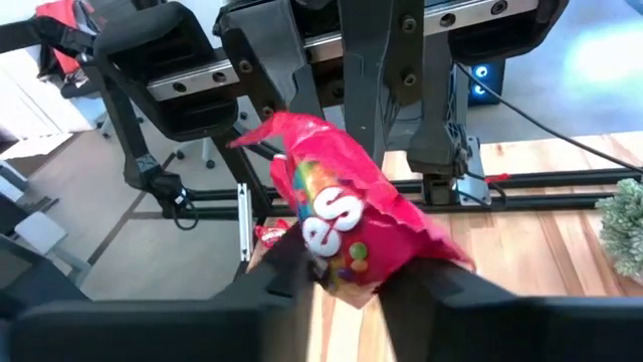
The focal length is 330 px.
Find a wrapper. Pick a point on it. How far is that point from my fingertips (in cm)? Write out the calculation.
Where the fingertips would meet: at (352, 234), depth ≈ 10.9 cm
Wrapper: at (367, 229), depth ≈ 7.8 cm
Ahead = object depth − fingertip depth = 7.8 − 10.9 = -3.1 cm
Right of the fingertips ≈ 0.1 cm
Down from the fingertips ≈ -0.6 cm
Straight-line distance = √(ahead² + right² + down²) = √((-3.1)² + 0.1² + (-0.6)²) = 3.2 cm
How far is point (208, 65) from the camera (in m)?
0.146
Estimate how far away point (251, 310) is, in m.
0.035
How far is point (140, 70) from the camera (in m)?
0.147
